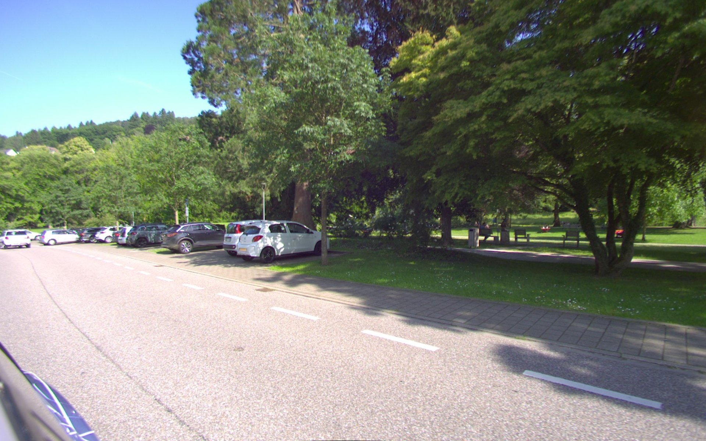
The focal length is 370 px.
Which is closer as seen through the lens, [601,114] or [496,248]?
[601,114]

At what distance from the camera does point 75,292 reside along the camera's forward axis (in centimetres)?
862

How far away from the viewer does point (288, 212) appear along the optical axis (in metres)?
37.5

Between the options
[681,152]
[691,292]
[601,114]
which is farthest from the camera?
[681,152]

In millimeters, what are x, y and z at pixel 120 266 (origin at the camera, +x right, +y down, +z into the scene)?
(-9082, 1835, 14636)

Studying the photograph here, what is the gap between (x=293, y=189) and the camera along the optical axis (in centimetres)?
3895

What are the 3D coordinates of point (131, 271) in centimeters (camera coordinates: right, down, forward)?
(-757, 178, 1288)

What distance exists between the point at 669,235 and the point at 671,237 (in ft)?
13.2

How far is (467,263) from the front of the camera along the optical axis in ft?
39.4

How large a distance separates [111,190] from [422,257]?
30.0 m

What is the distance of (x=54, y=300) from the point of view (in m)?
7.62

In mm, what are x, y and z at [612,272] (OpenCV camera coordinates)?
(6952, 1346, 9610)

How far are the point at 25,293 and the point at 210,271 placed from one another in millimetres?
4570

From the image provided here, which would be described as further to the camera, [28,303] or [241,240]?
[241,240]

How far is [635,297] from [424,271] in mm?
4696

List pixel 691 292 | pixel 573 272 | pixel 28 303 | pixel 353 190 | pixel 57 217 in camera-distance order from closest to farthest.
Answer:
1. pixel 691 292
2. pixel 28 303
3. pixel 573 272
4. pixel 353 190
5. pixel 57 217

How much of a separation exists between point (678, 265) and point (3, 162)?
71166 millimetres

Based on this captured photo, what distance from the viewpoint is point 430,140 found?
9.85 meters

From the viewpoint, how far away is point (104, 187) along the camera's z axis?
31.1 metres

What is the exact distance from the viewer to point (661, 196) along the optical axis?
30.2m

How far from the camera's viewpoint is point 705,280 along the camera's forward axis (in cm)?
907

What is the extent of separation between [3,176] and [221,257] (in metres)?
53.9
